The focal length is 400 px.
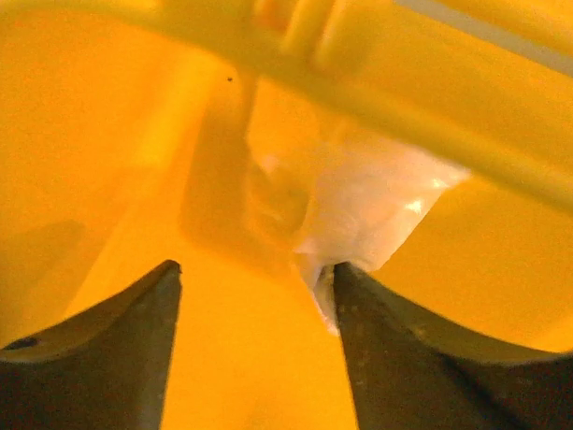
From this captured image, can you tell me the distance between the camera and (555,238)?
0.18m

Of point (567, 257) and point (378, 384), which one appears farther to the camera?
point (567, 257)

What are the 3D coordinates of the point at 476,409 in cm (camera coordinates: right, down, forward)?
(2.6, 2.7, 5.7)

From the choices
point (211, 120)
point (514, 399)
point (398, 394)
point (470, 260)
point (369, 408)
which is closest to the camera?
point (514, 399)

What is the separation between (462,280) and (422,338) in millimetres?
144

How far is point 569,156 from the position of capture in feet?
0.53

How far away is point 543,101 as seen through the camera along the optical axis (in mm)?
150

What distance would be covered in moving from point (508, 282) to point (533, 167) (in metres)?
0.07

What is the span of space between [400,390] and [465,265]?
13.6 centimetres

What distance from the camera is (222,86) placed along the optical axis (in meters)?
0.17

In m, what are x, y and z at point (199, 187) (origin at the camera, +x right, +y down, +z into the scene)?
(-0.044, -0.014, 0.199)

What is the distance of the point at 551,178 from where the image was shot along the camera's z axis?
0.551 ft

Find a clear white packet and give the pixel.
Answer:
(367,195)

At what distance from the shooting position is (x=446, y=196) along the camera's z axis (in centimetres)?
18.2

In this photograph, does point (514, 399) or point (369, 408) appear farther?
point (369, 408)

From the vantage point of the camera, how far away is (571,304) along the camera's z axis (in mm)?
203

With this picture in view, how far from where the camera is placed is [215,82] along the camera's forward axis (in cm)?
16.7
